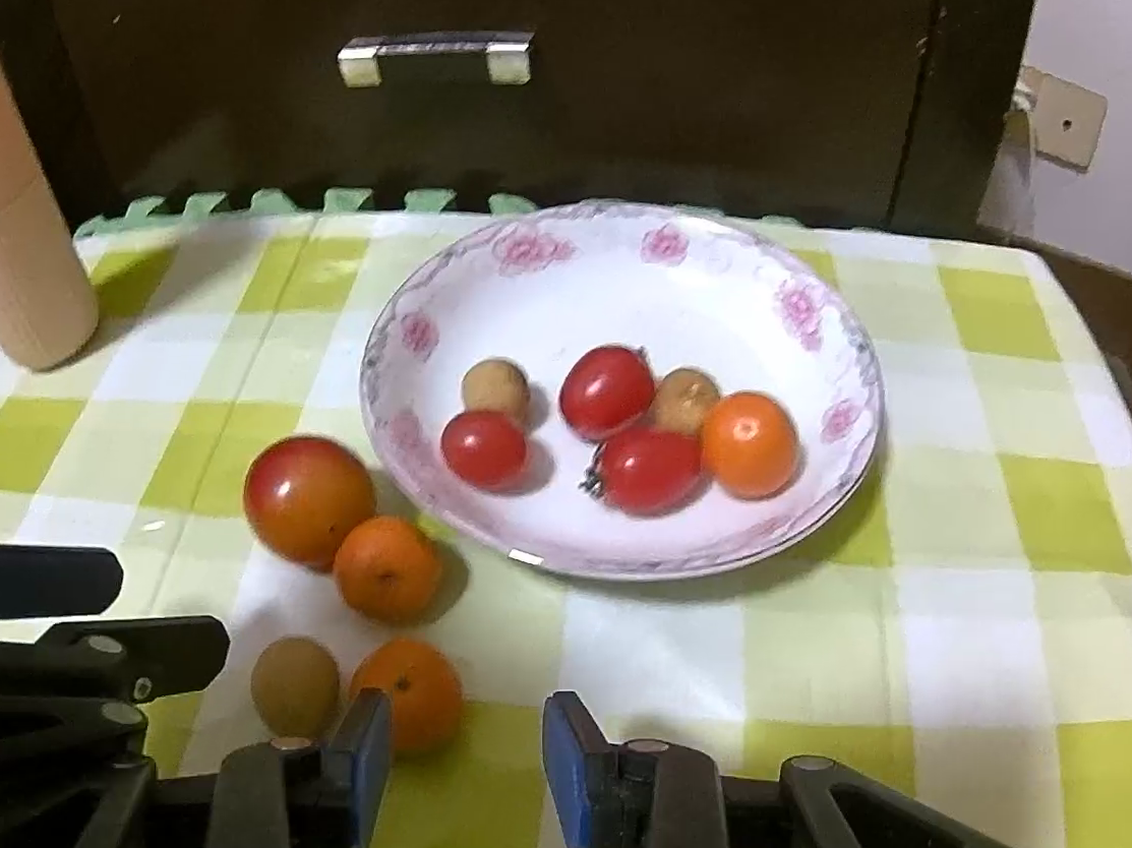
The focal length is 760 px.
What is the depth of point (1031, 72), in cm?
48.2
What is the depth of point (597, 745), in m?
0.11
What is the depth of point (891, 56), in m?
0.25
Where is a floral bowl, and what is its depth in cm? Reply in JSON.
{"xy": [850, 357], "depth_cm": 24.4}
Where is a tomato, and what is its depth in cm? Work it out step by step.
Location: (308, 499)
Edges: (265, 547), (346, 448)
Span in the image = sqrt((346 - 265)^2 + (547 - 448)^2) = 128 px
Physical span: about 4.1 cm
Distance = focal length * physical span / span in the image = 760 * 4.1 / 128 = 24.3 cm
